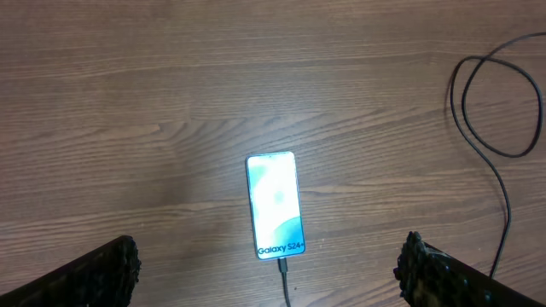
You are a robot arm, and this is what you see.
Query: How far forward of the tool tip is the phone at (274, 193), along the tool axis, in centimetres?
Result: Approximately 28.6 cm.
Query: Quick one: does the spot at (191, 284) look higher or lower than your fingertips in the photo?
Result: Lower.
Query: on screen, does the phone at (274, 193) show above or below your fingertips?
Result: Above.
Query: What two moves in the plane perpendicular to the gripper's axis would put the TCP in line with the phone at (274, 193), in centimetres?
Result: Right: 0.1 cm / down: 17.0 cm.
